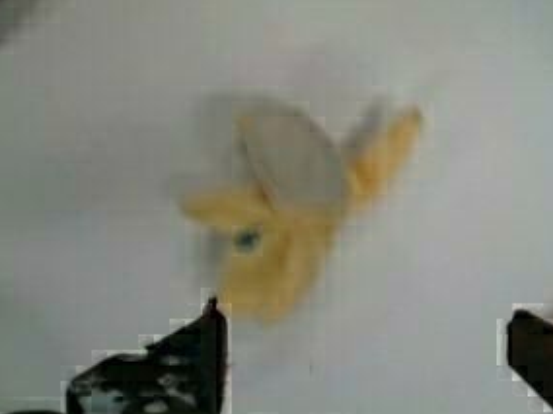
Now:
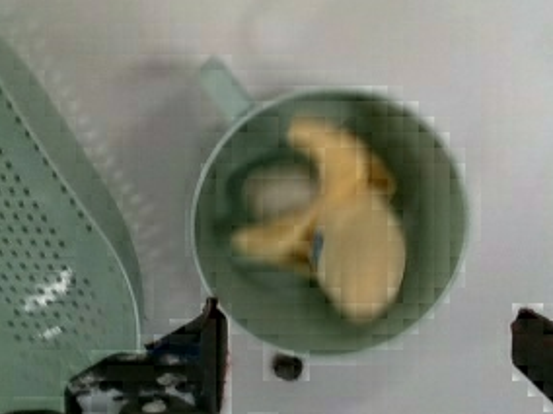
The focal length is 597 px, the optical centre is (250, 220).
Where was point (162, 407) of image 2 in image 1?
on the gripper
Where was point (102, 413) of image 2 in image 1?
on the gripper
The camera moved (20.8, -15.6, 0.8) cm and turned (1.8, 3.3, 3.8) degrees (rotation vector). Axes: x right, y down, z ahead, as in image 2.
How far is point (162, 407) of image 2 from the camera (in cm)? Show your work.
In image 1: it moves with the camera, so can't triangulate
Depth by eye ≈ 10.0 cm
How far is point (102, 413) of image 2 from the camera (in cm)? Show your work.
In image 1: it moves with the camera, so can't triangulate
Depth by eye ≈ 10.2 cm
